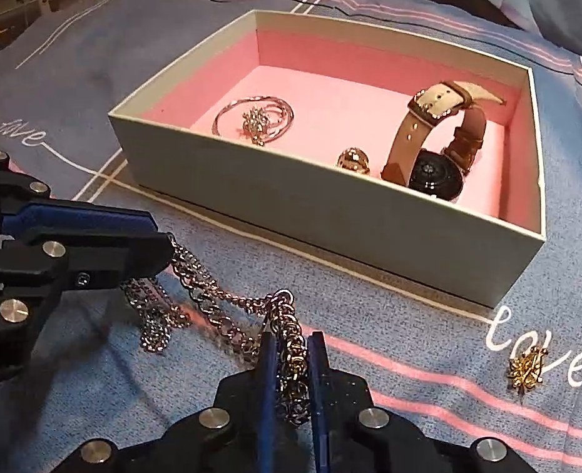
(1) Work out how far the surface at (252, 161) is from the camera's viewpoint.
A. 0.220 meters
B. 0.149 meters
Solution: B. 0.149 meters
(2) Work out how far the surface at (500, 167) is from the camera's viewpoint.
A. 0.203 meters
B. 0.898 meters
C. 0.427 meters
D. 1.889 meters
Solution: A. 0.203 meters
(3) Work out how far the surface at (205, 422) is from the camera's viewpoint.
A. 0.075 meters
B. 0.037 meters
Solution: A. 0.075 meters
